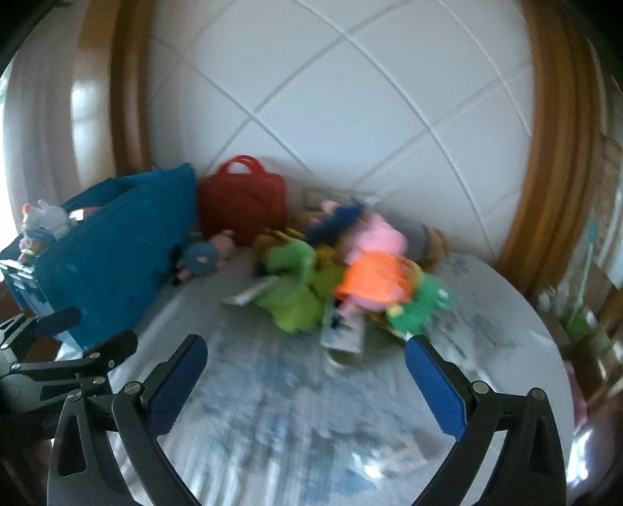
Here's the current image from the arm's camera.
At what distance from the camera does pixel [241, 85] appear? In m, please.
0.605 m.
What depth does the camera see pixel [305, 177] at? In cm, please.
77.9 cm.
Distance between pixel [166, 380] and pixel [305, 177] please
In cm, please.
78.7 cm.
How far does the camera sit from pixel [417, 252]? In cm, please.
67.6 cm.
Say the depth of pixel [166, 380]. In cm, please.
7.1 cm.
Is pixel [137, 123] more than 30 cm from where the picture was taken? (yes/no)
Yes.
